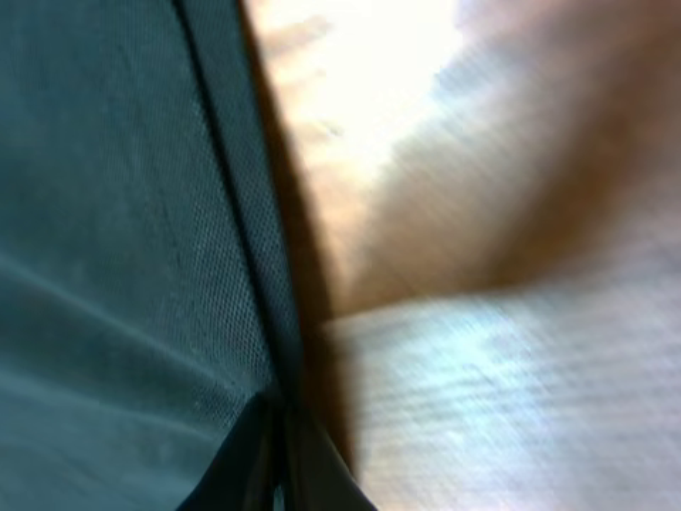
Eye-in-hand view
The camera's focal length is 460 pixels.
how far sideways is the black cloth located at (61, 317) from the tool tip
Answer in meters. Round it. Probably 0.07 meters left.
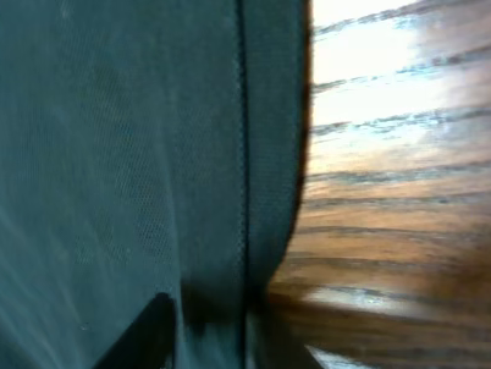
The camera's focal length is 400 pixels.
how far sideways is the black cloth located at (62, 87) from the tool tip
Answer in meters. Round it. Probably 0.04 meters left.
